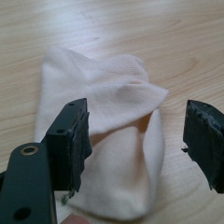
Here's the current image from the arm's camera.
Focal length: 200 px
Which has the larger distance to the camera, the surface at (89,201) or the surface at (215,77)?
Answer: My answer is the surface at (215,77).
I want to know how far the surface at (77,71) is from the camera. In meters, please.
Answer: The surface at (77,71) sits about 0.15 metres away.
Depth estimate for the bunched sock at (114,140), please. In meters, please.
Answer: About 0.12 metres from the camera.
